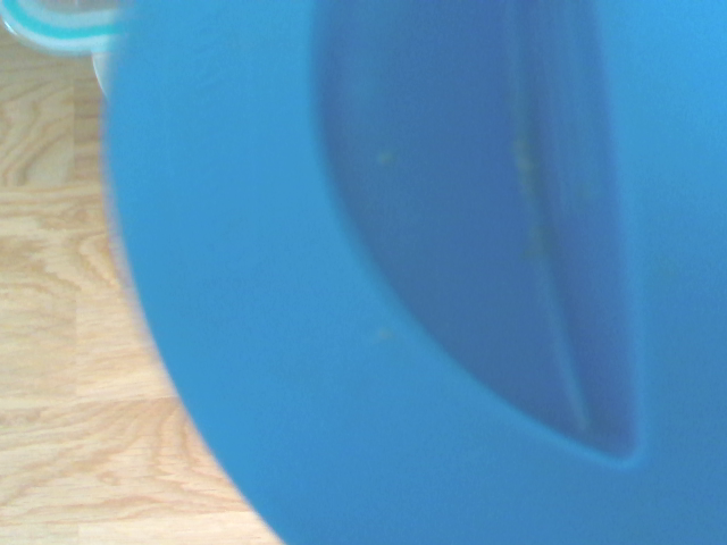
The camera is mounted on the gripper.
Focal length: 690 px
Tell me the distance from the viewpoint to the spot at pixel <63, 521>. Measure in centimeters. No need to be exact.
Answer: Looks like 30 cm.
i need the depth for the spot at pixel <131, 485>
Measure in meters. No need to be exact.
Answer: Somewhere near 0.30 m.
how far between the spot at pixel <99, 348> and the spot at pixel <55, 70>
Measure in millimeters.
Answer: Estimated: 133 mm.
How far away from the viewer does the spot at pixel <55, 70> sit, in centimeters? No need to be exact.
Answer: It's roughly 33 cm from the lens.
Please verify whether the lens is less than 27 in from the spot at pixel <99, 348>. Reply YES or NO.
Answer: YES
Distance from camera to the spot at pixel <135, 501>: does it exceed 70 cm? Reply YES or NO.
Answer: NO
